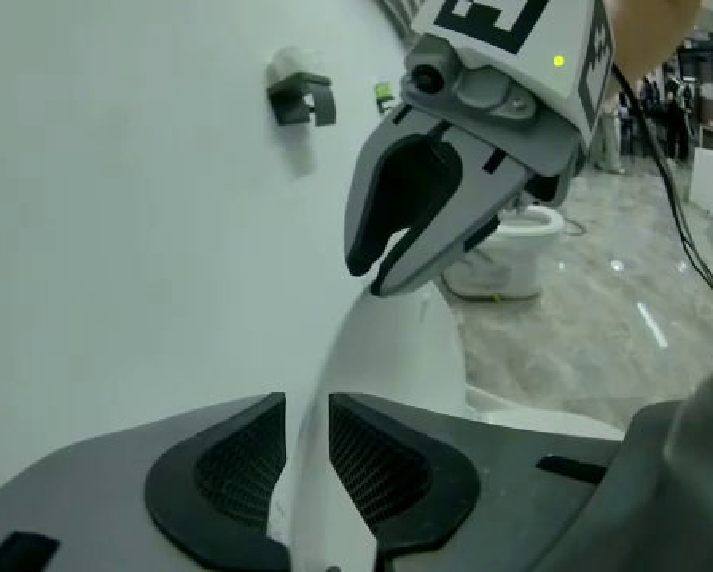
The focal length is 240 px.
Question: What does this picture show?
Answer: Two gripper devices are held near a pale wall, with white bathroom fixtures and a shiny floor beyond them.

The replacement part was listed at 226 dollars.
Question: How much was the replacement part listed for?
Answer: 226 dollars

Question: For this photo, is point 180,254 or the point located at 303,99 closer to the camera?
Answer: point 180,254

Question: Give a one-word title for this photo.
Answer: Grippers

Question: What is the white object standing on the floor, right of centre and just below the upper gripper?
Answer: A toilet

